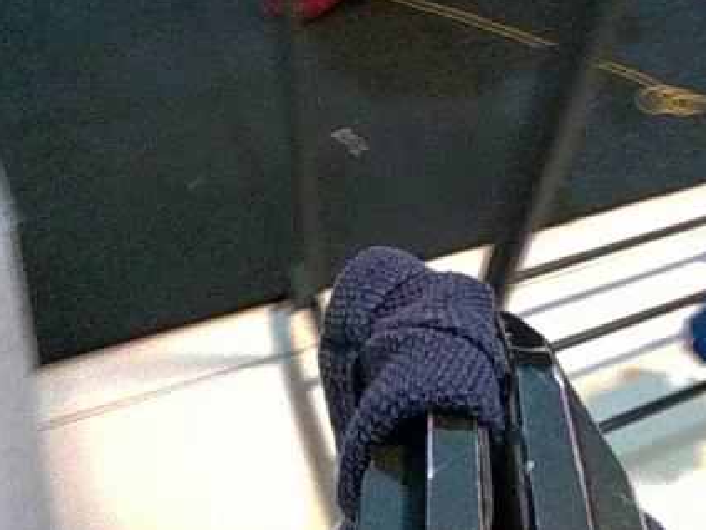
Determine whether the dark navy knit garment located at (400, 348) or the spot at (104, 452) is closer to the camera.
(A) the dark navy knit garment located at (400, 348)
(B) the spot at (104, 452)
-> A
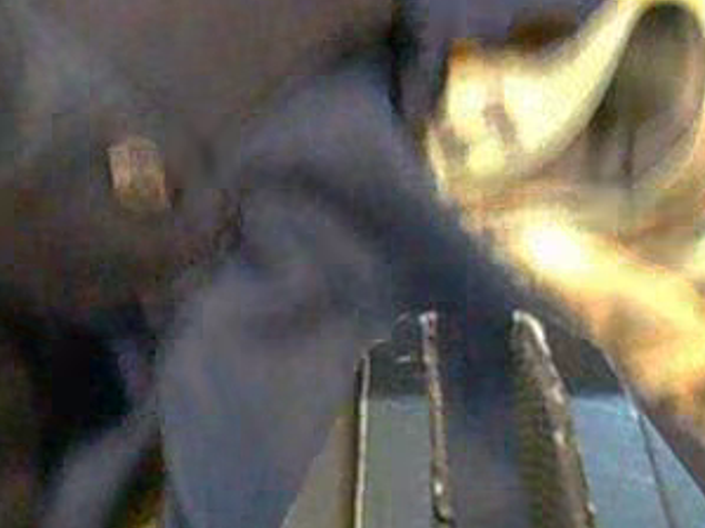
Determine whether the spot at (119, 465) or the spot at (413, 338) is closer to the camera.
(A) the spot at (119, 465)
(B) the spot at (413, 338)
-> B
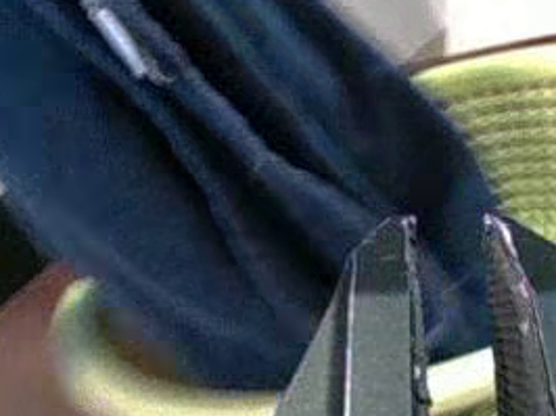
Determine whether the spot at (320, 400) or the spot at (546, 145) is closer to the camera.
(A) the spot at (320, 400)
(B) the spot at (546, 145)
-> A
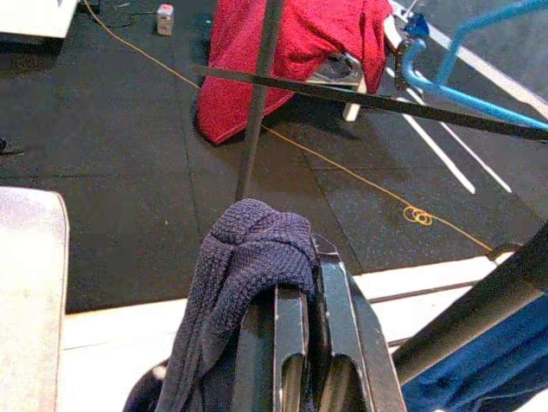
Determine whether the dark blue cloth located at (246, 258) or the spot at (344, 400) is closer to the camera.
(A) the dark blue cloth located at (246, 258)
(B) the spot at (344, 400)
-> B
